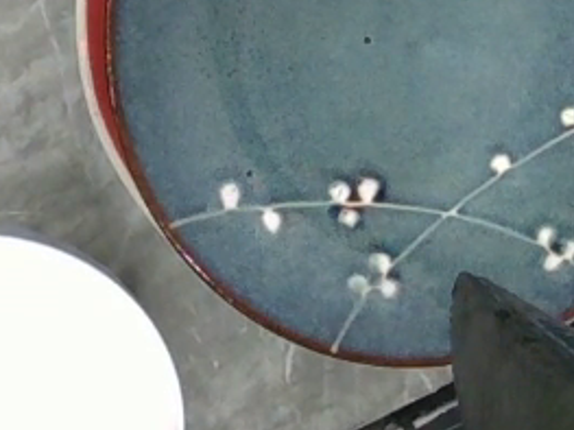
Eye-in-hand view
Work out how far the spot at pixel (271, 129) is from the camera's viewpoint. 0.305 m from the camera.
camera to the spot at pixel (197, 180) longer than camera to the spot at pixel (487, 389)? yes
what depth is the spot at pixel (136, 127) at Roughly 0.278 m from the viewpoint.
